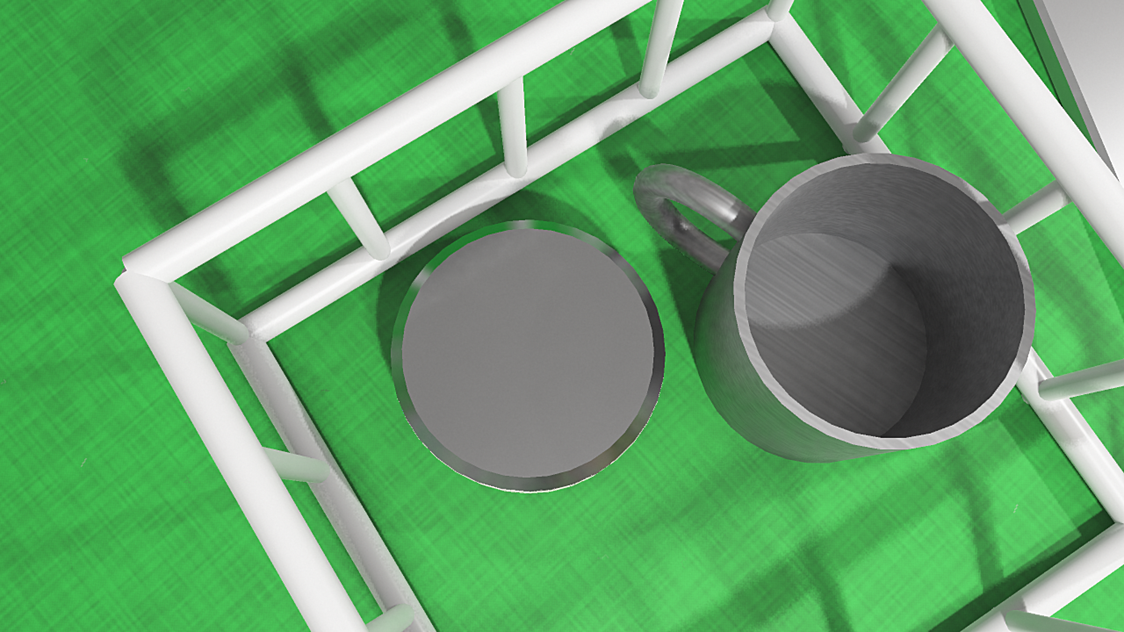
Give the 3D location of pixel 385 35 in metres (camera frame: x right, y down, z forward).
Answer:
(-0.064, -0.101, 0.367)

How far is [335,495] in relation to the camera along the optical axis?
324 mm

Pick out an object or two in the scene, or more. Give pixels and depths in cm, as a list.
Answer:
- mug (852, 305): 34.7 cm

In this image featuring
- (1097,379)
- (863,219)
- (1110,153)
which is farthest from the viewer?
(1110,153)

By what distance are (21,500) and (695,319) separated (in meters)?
0.231

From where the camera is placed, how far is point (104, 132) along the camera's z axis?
0.359 metres

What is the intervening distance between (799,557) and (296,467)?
0.541ft

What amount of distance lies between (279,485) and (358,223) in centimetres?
8.8

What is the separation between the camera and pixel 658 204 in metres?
0.317

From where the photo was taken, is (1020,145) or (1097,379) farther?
(1020,145)

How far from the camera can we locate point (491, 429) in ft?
1.005

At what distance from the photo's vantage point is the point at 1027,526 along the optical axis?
0.338m

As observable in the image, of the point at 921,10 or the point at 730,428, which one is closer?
the point at 730,428

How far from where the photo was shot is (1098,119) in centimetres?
35.3

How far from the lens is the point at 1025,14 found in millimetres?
370

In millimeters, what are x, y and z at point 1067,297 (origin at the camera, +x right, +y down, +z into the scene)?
(175, -7, 353)

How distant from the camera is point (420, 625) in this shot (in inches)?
12.50

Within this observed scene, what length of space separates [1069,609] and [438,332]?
224mm
